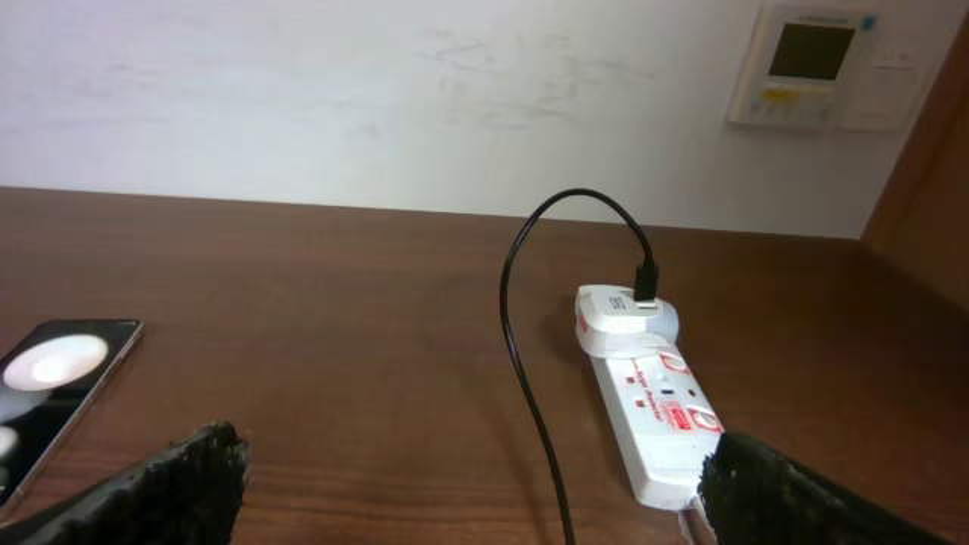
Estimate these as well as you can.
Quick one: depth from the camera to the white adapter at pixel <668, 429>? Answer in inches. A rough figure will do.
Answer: The z-distance from the camera to the white adapter at pixel <668, 429> is 12 inches.
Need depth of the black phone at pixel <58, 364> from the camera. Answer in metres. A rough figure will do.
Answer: In this image, the depth of the black phone at pixel <58, 364> is roughly 0.33 metres.
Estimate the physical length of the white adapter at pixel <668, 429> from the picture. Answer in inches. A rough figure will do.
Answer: At full length, the white adapter at pixel <668, 429> measures close to 6 inches.
